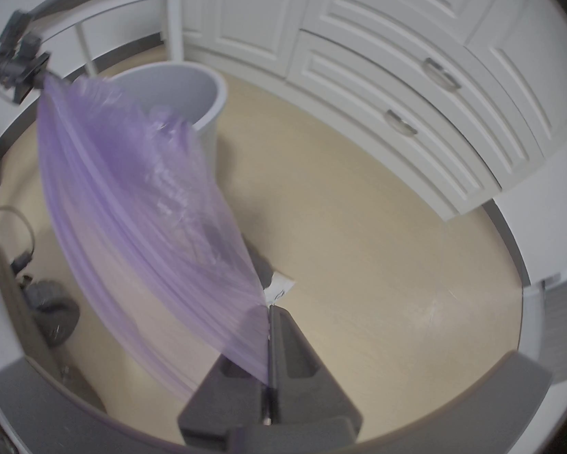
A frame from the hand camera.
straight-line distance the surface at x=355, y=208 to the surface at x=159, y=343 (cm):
53.1
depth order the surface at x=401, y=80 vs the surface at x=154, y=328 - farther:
surface at x=401, y=80
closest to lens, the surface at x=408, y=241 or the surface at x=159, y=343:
surface at x=159, y=343
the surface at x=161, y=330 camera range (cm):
24.0
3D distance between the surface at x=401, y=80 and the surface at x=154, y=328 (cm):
78.2
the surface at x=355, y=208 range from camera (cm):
46.2
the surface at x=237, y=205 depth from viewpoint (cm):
37.7
